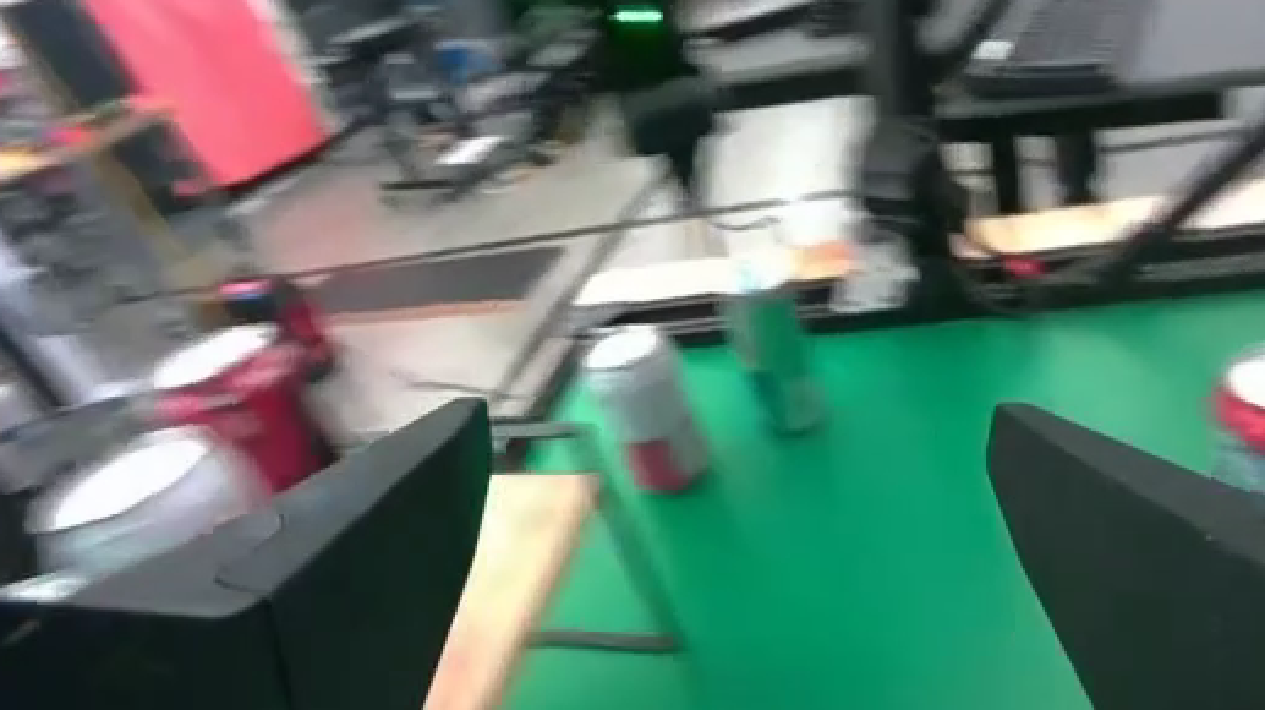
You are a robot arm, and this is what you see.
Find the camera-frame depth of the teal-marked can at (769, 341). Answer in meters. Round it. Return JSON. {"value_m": 0.58}
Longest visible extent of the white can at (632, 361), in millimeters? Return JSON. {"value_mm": 127}
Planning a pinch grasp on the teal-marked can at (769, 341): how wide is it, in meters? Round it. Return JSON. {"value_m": 0.05}
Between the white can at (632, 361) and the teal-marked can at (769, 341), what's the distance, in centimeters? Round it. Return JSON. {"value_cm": 10}
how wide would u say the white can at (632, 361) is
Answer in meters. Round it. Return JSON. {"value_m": 0.06}
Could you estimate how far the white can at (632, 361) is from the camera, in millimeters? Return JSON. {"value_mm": 558}
